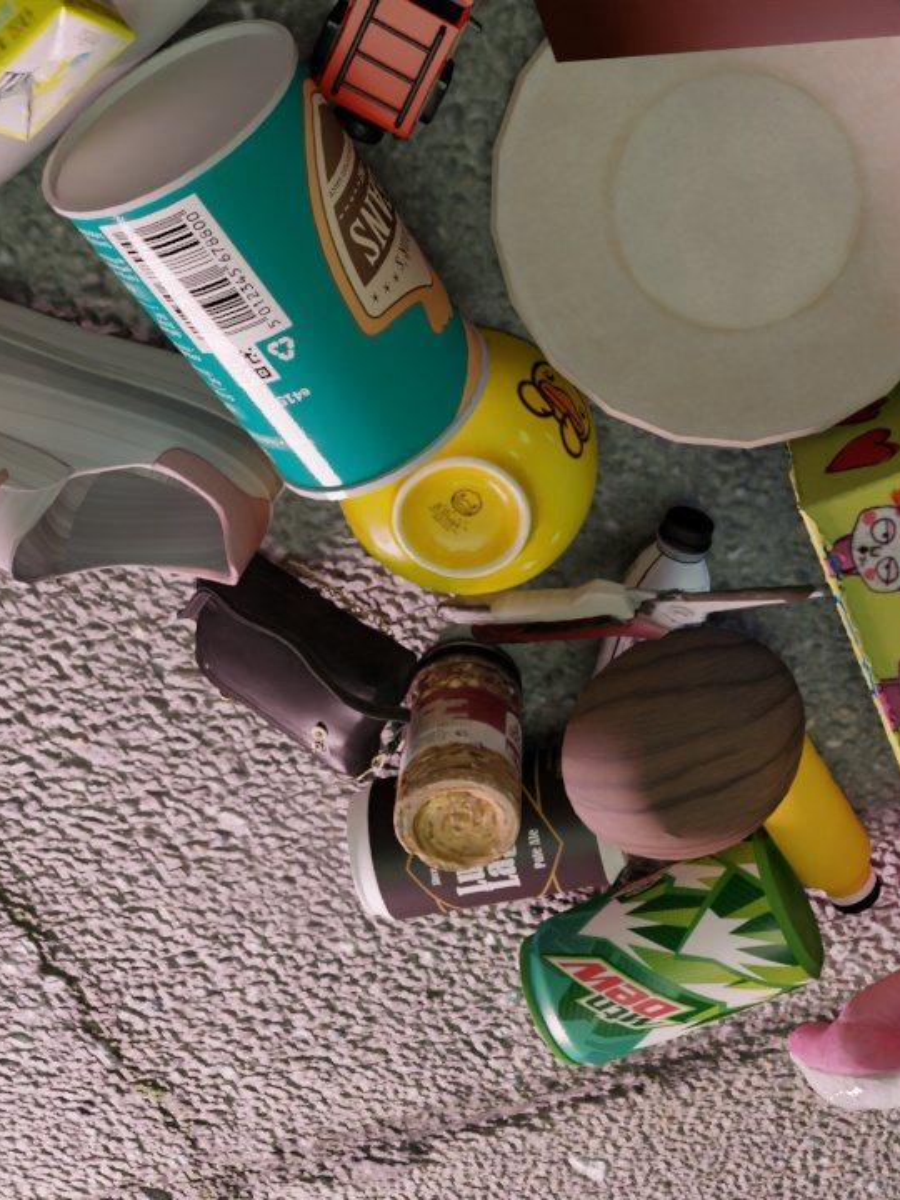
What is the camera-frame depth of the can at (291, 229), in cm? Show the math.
Opposite edges: (131, 75), (442, 440)
Actual span across the line of sight ≈ 17.8 cm
Span in the image = sqrt((442 - 131)^2 + (440 - 75)^2) = 480 px
Focal length ≈ 1530 px
Depth = focal length * actual span / span in the image = 1530 * 17.8 / 480 = 56.7 cm
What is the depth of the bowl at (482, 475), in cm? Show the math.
Opposite edges: (567, 379), (408, 581)
Actual span across the line of sight ≈ 11.0 cm
Span in the image = sqrt((567 - 408)^2 + (581 - 379)^2) = 257 px
Depth = focal length * actual span / span in the image = 1530 * 11.0 / 257 = 65.5 cm
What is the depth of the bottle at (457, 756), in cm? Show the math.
Opposite edges: (460, 640), (456, 871)
Actual span across the line of sight ≈ 10.7 cm
Span in the image = sqrt((460 - 456)^2 + (871 - 640)^2) = 231 px
Depth = focal length * actual span / span in the image = 1530 * 10.7 / 231 = 70.9 cm
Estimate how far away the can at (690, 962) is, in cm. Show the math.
Opposite edges: (527, 1006), (809, 897)
Actual span across the line of sight ≈ 15.9 cm
Span in the image = sqrt((809 - 527)^2 + (1006 - 897)^2) = 302 px
Depth = focal length * actual span / span in the image = 1530 * 15.9 / 302 = 80.6 cm
